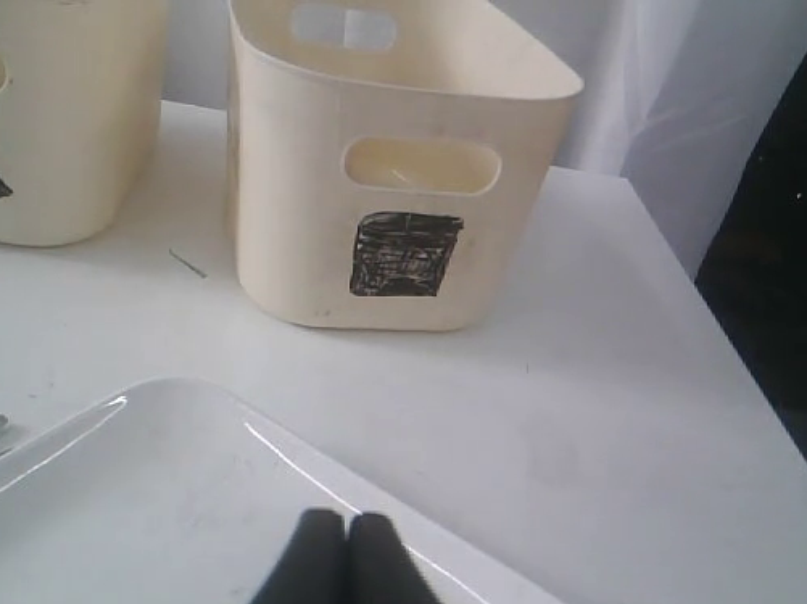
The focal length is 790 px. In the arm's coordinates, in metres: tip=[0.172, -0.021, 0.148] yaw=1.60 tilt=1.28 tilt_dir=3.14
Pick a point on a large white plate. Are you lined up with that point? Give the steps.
Large white plate: pixel (155, 564)
Where the gripper would land if lowered vertically: below the picture
Gap right in the picture ~ -0.053 m
Gap up in the picture ~ 0.110 m
Picture right, in the arm's axes = (cos(yaw), sin(yaw)) = (cos(1.60), sin(1.60)) = (-0.029, 1.000)
Picture up, in the arm's axes = (-sin(yaw), cos(yaw)) = (-1.000, -0.029)
Move = gap right * picture right + gap up * picture up = -0.053 * (-0.029, 1.000) + 0.110 * (-1.000, -0.029) = (-0.108, -0.056) m
Goal = tip + move = (0.172, -0.021) + (-0.108, -0.056) = (0.064, -0.077) m
Length of the move = sqrt((-0.108)**2 + (-0.056)**2) = 0.122 m
Lined up (within 0.02 m)? 0.122 >= 0.02, so no
